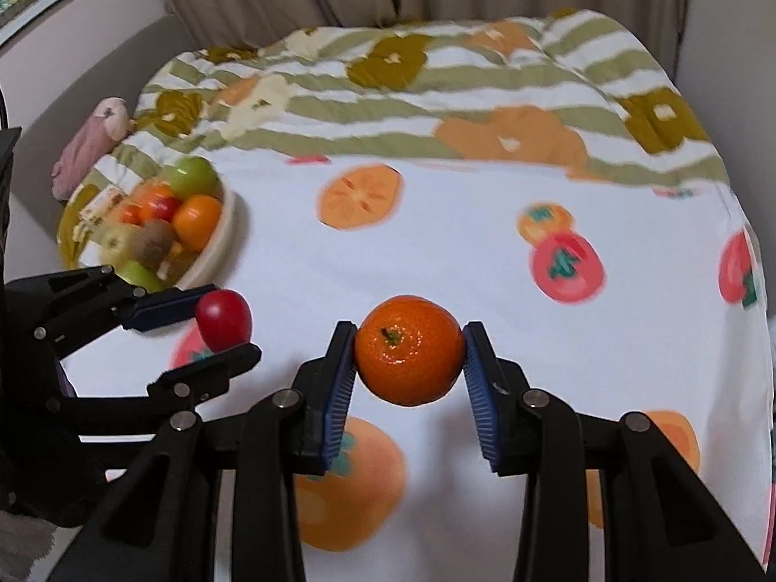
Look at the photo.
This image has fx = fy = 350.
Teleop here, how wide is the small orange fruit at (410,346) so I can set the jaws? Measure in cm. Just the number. 3.5
